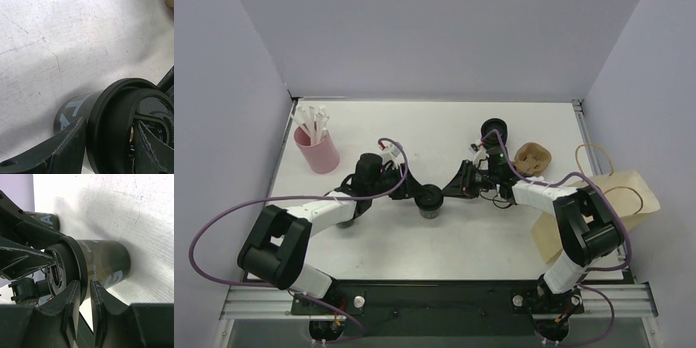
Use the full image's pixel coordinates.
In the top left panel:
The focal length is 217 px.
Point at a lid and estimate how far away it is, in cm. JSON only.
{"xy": [117, 146], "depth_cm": 13.3}
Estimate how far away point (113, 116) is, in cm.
14.0
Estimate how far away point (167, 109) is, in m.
0.170
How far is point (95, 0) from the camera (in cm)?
25.3
